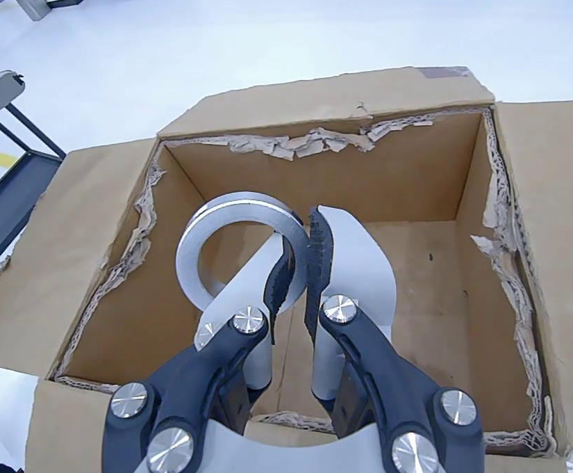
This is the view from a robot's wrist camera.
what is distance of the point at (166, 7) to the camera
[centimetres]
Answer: 270.1 centimetres
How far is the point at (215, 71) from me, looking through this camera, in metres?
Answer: 1.958 metres
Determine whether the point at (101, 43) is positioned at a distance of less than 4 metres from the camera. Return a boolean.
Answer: true
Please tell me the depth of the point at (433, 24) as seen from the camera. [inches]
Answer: 63.2 inches
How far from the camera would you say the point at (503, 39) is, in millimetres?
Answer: 1406 millimetres
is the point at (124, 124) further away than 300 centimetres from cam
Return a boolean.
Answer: false
